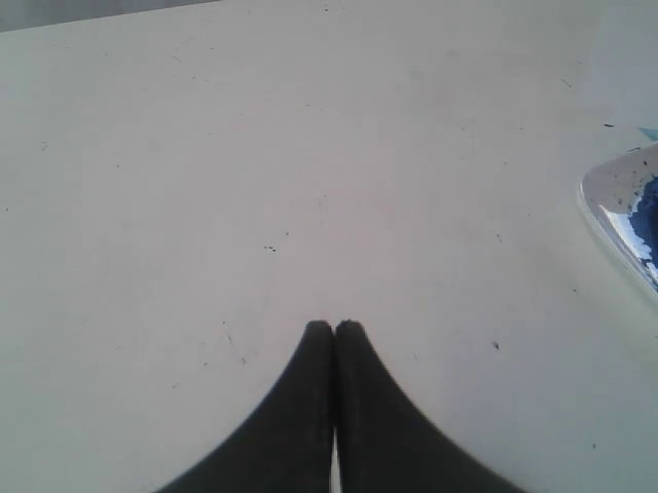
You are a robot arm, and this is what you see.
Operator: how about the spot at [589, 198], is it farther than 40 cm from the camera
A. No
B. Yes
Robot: A
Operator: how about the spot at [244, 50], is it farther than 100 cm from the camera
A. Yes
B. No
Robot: B
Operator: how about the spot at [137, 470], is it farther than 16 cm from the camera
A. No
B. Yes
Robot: B
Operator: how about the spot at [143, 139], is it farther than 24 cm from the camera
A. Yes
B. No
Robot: A
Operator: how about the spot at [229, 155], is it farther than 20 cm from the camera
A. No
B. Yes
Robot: B
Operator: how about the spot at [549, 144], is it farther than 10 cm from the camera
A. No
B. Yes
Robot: B
